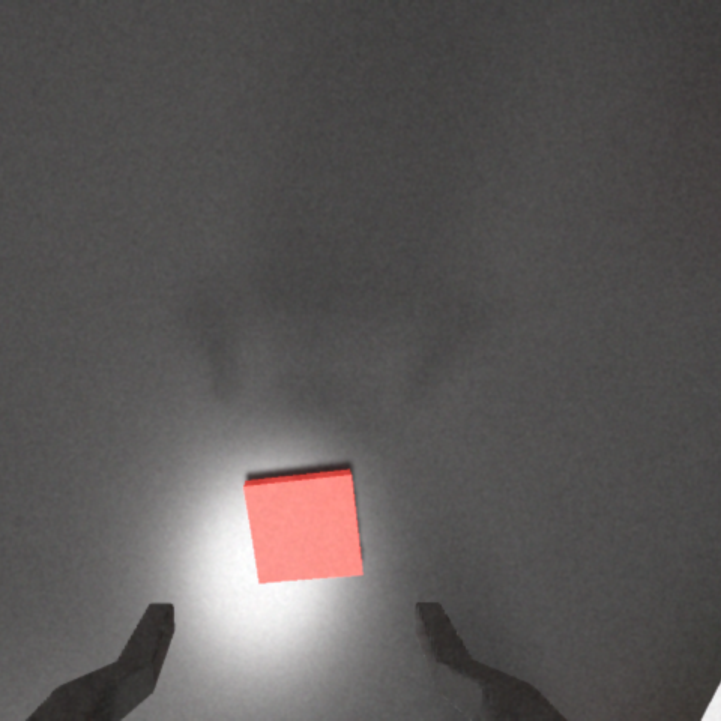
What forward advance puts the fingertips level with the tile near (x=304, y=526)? Looks like 0.071 m.
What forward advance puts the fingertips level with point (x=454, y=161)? Looks like 0.075 m.
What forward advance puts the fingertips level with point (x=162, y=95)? Looks like 0.078 m.
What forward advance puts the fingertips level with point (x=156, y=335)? Looks like 0.079 m.
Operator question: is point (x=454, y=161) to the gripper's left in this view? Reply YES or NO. NO
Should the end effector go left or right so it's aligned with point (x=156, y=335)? For point (x=156, y=335), it's left.
